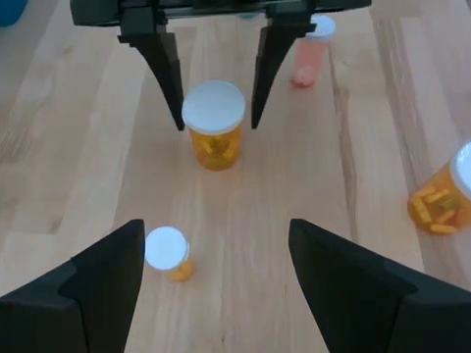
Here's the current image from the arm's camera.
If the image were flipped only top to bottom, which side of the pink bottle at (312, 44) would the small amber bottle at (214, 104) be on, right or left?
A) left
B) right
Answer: A)
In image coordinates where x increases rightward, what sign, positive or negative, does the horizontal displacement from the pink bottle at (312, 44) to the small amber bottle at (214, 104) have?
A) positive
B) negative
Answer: B)
